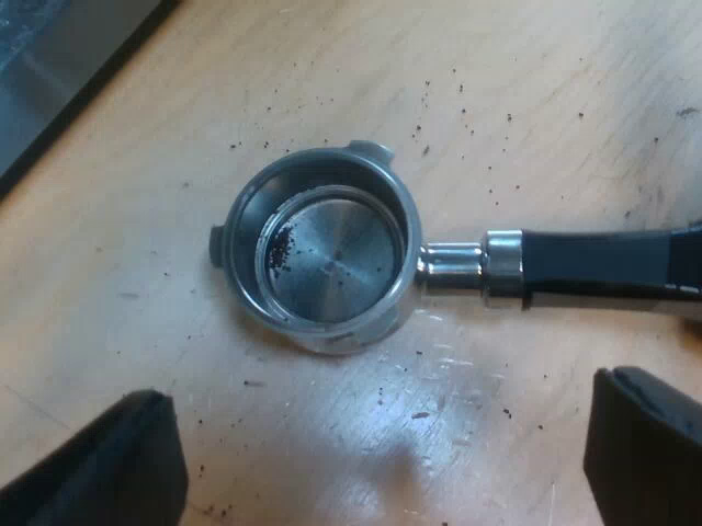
pixel column 331, row 213 camera range (m): 0.226
pixel column 331, row 213–pixel column 555, row 398 distance (m): 0.100
lens-to-pixel column 416, row 141 distance (m): 0.250
depth offset pixel column 568, row 81 relative to pixel column 416, row 391 (m): 0.041
direct distance pixel column 416, row 391–pixel column 568, row 81 (m): 0.138
